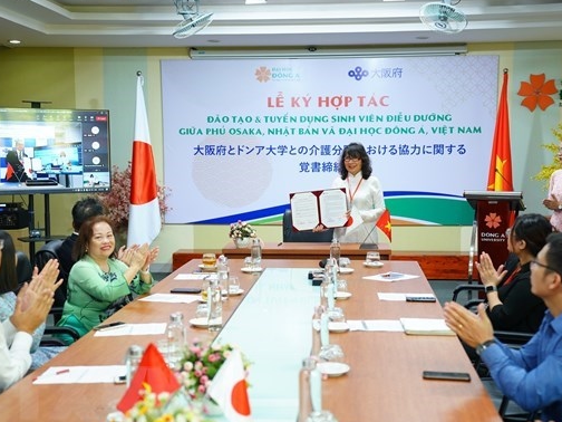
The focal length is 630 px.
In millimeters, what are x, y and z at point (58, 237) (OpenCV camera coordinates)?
(-2417, 285, 6843)

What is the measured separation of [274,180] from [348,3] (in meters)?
2.14

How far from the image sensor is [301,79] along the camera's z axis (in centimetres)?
726

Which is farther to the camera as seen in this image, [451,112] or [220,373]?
[451,112]

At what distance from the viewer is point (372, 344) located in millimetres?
2466

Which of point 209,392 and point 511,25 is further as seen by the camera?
point 511,25

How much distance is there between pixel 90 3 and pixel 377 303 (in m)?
4.81

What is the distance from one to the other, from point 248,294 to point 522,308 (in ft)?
4.57

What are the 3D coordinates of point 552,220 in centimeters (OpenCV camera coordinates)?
(229, 8, 530)

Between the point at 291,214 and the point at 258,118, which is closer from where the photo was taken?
the point at 291,214

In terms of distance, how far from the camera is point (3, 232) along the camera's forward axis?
108 inches

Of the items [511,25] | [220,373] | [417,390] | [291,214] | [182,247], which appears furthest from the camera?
[182,247]

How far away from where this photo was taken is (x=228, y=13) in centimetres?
644

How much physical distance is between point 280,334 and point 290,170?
16.0ft

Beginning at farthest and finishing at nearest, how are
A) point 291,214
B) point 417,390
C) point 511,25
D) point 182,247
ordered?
point 182,247 > point 511,25 > point 291,214 > point 417,390

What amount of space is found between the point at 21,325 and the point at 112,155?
5.35m

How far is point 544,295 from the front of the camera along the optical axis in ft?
6.87

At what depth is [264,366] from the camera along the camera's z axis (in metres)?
2.20

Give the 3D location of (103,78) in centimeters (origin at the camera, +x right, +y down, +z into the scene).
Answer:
(-208, -155, 738)

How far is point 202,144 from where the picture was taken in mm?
7379

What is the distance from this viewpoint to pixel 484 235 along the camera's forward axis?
591 centimetres

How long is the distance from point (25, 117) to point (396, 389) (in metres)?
5.43

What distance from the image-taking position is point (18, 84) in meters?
7.43
